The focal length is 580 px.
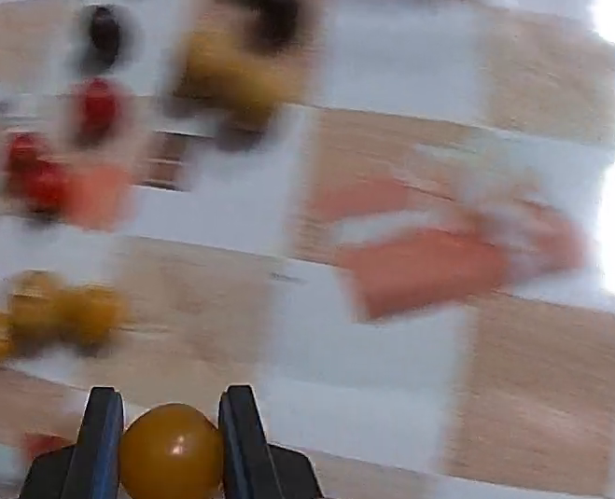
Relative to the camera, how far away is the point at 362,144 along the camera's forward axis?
218 millimetres

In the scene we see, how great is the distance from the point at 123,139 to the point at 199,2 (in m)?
0.079

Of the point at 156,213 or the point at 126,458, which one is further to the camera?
the point at 156,213

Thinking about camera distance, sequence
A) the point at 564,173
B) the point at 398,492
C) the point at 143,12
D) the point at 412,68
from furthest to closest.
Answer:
the point at 143,12 → the point at 412,68 → the point at 564,173 → the point at 398,492

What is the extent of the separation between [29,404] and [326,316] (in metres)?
0.118

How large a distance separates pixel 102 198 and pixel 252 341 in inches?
3.43

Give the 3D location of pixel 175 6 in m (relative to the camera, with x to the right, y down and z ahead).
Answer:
(-0.058, -0.117, 0.252)

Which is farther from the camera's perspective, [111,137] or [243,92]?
[111,137]

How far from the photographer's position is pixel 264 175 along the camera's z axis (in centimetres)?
21.8

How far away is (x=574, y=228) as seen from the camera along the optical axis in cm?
19.8

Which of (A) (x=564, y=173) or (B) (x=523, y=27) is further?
(B) (x=523, y=27)

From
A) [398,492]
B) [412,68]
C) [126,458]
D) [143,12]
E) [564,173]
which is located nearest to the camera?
[126,458]

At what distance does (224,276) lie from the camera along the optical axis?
206 millimetres

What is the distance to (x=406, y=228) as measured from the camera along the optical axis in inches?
8.07

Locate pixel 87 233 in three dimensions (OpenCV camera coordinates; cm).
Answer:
(-8.8, -0.7, 21.8)

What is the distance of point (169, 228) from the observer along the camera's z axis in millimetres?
215

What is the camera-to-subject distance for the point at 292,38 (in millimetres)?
235

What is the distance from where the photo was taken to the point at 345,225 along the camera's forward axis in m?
0.208

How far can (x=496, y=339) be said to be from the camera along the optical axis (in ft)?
0.620

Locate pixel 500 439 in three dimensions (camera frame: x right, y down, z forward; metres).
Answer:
(0.067, 0.061, 0.178)

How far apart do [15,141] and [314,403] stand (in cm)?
16.1

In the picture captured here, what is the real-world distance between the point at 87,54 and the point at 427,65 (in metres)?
0.157
